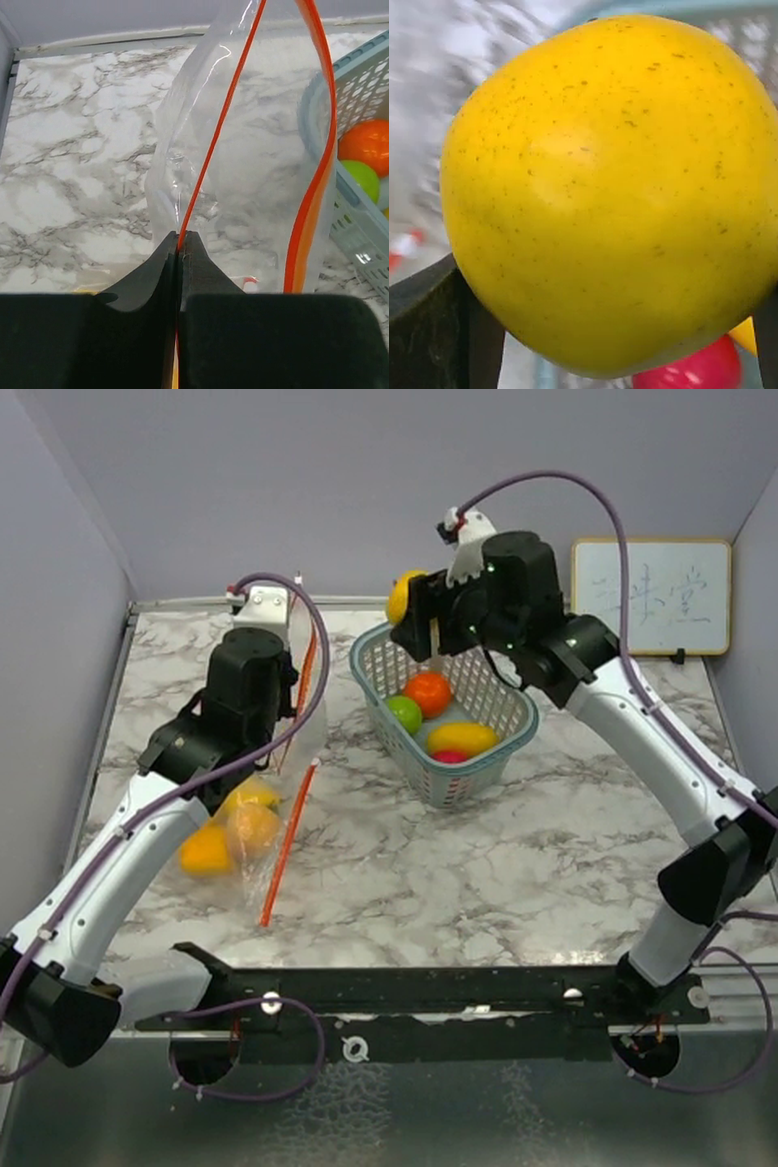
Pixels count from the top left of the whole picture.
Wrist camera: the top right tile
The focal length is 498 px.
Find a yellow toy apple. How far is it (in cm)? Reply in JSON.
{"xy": [617, 191], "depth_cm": 8.2}
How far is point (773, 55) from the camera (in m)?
0.33
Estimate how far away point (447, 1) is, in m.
0.50
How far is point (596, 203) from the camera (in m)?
0.08
